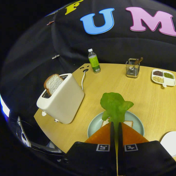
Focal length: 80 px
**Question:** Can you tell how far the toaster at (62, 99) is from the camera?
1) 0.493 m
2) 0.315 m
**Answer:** 2)

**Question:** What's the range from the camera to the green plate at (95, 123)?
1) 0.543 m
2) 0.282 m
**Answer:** 2)

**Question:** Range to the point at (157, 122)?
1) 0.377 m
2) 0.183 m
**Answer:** 2)

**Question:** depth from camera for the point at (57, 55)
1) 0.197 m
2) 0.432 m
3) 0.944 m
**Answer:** 3)

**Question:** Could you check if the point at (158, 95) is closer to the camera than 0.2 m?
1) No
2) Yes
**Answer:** 1)

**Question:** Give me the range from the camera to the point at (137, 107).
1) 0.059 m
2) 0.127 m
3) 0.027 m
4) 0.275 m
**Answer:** 4)

